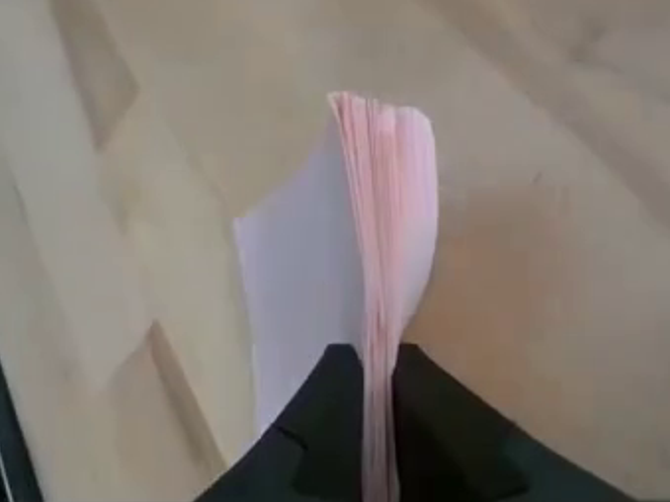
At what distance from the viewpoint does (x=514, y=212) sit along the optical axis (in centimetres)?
13.5

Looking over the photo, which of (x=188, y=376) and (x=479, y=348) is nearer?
(x=479, y=348)

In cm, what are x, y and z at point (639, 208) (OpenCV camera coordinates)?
(5.6, -0.8, 12.1)

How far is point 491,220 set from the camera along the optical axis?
13.8cm

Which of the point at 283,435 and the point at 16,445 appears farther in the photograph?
the point at 16,445

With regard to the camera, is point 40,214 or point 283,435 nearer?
point 283,435

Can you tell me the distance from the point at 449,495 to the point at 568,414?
0.219ft

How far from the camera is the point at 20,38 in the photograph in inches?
11.26

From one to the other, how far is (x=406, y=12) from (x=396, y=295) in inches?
3.19

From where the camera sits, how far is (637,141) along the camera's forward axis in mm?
122

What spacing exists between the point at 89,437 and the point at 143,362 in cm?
4.0

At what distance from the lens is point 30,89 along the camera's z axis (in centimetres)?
27.4

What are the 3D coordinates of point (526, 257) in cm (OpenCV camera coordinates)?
(3.9, 0.1, 13.3)

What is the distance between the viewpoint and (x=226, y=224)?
0.620 feet

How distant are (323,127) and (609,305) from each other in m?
0.084

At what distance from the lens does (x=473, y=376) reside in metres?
0.137

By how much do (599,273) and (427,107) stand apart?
0.054 metres

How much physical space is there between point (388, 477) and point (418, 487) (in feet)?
0.055

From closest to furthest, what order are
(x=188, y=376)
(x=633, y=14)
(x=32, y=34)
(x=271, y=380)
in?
(x=633, y=14)
(x=271, y=380)
(x=188, y=376)
(x=32, y=34)

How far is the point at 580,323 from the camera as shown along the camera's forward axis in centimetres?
12.5

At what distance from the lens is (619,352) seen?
0.120 meters

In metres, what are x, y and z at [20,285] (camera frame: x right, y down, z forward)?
(-0.130, 0.014, 0.261)

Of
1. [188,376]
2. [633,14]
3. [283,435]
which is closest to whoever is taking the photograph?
[283,435]
